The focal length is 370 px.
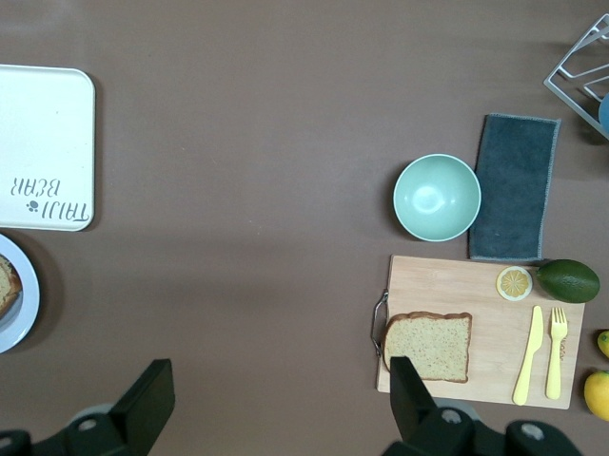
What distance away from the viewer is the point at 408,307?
2.012ft

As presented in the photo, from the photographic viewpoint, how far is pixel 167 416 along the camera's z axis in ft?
0.46

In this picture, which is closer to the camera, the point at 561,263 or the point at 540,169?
the point at 561,263

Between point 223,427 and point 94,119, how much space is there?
0.57m

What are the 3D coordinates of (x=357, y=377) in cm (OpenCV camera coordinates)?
(8.7, 25.7, 63.4)

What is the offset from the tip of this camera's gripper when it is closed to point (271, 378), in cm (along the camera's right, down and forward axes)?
(-5.0, 20.0, 47.3)

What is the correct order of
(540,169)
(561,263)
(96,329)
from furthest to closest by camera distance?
(96,329)
(540,169)
(561,263)

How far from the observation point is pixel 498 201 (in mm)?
603

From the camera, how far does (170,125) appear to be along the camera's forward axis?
607mm

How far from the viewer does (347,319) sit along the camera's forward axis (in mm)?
627

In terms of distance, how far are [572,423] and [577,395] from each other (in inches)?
1.94

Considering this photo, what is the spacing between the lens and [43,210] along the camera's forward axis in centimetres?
62.1

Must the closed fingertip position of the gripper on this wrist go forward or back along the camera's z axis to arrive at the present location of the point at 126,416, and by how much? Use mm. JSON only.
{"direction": "back", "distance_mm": 51}

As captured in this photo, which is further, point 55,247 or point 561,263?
point 55,247

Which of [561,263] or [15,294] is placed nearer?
[561,263]

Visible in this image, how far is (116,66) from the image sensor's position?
1.972ft

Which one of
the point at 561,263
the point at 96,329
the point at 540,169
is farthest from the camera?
the point at 96,329

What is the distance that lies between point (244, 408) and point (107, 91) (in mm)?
587

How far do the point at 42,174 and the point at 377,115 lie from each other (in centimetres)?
57.0

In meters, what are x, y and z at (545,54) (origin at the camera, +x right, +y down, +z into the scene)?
(0.386, -0.282, 0.588)

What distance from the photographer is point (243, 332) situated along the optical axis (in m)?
0.63

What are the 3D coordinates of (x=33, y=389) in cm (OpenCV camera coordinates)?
(-48.5, 28.6, 64.9)

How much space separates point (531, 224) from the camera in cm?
60.6

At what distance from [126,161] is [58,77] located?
0.18 meters

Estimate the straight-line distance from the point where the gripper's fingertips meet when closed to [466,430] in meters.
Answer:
0.09

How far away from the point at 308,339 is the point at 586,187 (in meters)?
0.53

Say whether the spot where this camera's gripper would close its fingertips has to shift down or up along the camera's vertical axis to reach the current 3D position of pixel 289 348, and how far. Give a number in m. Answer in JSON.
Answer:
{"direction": "down", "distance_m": 0.145}
